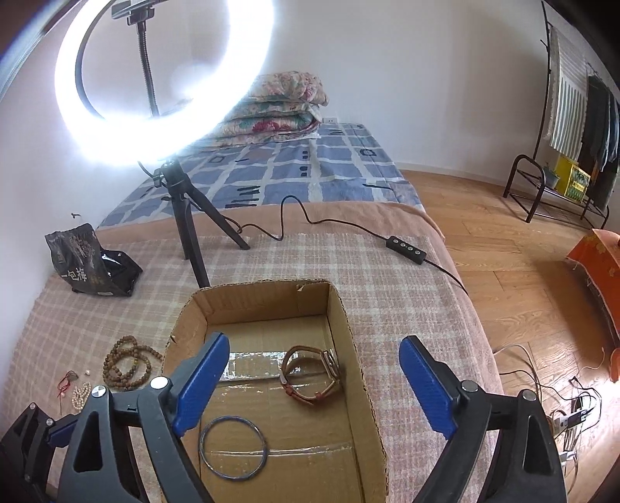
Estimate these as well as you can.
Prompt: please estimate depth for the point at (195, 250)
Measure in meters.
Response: About 0.286 meters from the camera.

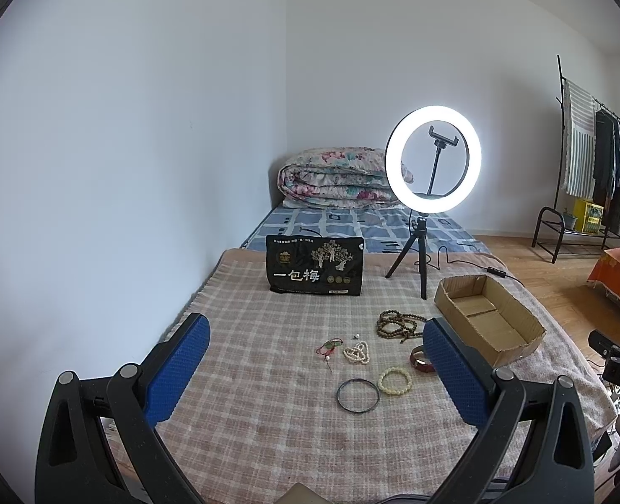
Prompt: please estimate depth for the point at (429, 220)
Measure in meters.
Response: About 1.236 meters from the camera.

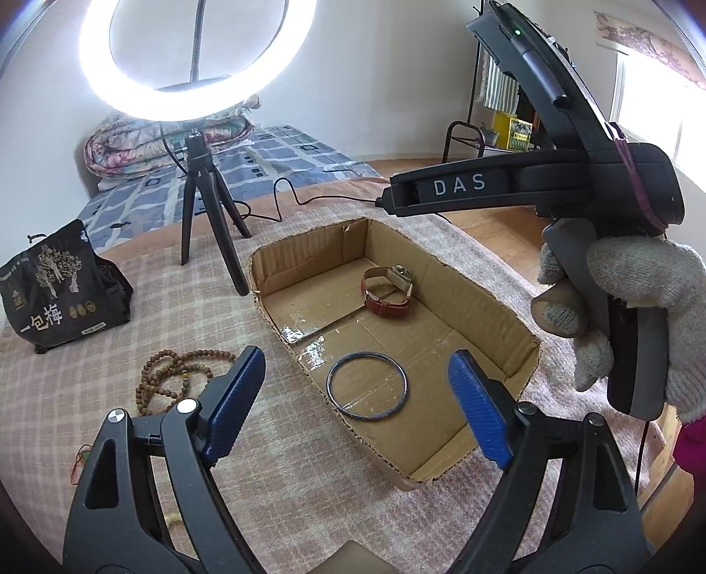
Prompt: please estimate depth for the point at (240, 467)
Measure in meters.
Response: About 0.164 meters from the camera.

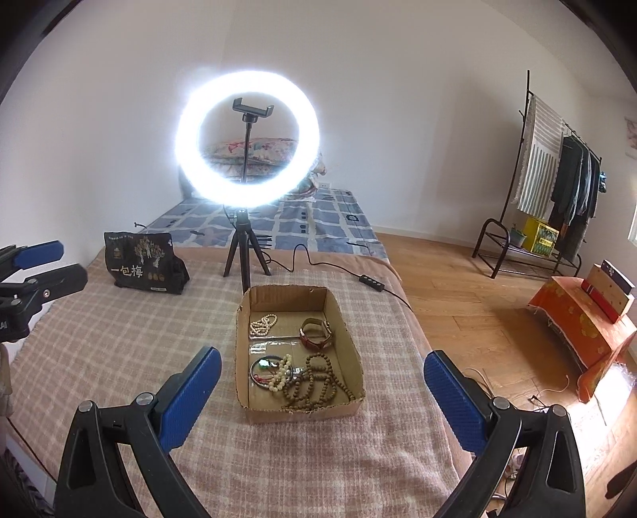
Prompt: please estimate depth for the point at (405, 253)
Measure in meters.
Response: About 1.646 meters from the camera.

